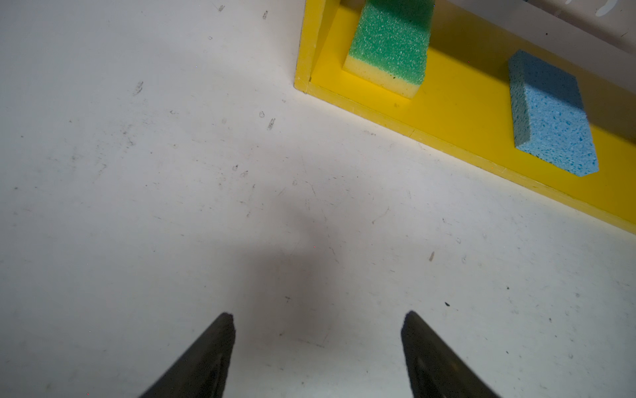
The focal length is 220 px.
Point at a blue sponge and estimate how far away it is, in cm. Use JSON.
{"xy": [553, 134], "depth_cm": 20.8}
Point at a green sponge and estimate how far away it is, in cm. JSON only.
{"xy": [389, 46], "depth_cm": 19.1}
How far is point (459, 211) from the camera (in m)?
0.190
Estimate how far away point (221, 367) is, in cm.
8.4
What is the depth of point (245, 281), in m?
0.140
